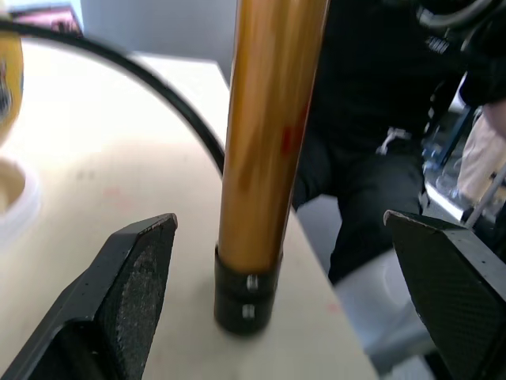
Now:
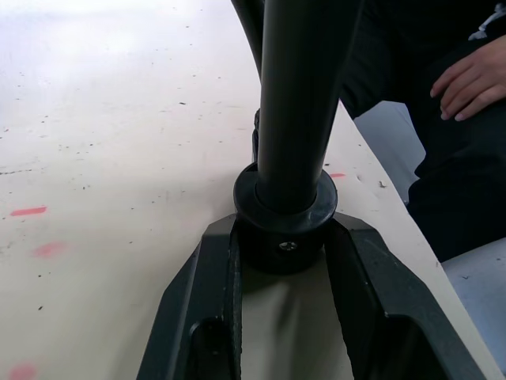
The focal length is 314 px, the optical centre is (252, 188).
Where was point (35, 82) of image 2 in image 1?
[113, 145]
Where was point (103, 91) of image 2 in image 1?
[149, 154]
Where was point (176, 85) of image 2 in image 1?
[188, 156]
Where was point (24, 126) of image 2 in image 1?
[110, 164]
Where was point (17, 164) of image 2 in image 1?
[110, 178]
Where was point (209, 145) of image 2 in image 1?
[204, 182]
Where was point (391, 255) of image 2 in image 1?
on the gripper
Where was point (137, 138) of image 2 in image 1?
[169, 175]
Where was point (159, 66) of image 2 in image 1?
[178, 146]
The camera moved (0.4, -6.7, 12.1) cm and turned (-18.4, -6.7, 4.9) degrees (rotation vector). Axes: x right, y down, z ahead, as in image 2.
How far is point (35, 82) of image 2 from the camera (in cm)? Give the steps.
Match in image 1: (113, 145)
Lens distortion: small
With the camera's turn undone = (113, 145) rotated by (18.4, 6.7, -4.9) degrees = (137, 50)
Shift in x = 137 - 35 = 102 px
Pixels from centre = 137 - 252 = -115 px
Depth = (focal length · move right - pixels from centre · move ahead) / shift = (314 · 0.4 - (-115) · 12.1) / 102 = (125.6 - (-1391.5)) / 102 = 1517.1 / 102 = 14.9 cm
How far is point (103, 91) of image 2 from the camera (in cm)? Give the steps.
Match in image 1: (149, 154)
Lens distortion: small
With the camera's turn undone = (149, 154) rotated by (18.4, 6.7, -4.9) degrees = (174, 56)
Shift in x = 174 - 103 = 71 px
Pixels from centre = 174 - 252 = -78 px
Depth = (focal length · move right - pixels from centre · move ahead) / shift = (314 · 0.4 - (-78) · 12.1) / 71 = (125.6 - (-943.8)) / 71 = 1069.4 / 71 = 15.1 cm
